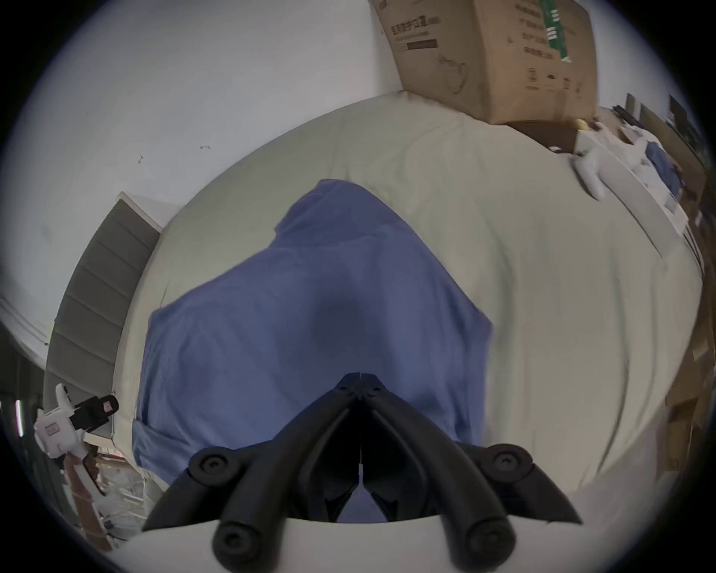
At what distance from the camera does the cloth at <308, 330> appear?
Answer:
Around 20.6 centimetres
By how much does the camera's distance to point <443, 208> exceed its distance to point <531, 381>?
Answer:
Around 11.5 centimetres
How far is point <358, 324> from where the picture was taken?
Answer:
Around 19.4 centimetres
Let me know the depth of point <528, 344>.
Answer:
Around 14.6 centimetres
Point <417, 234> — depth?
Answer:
Around 23.2 centimetres
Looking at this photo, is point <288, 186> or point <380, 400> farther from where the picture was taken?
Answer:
Point <288, 186>
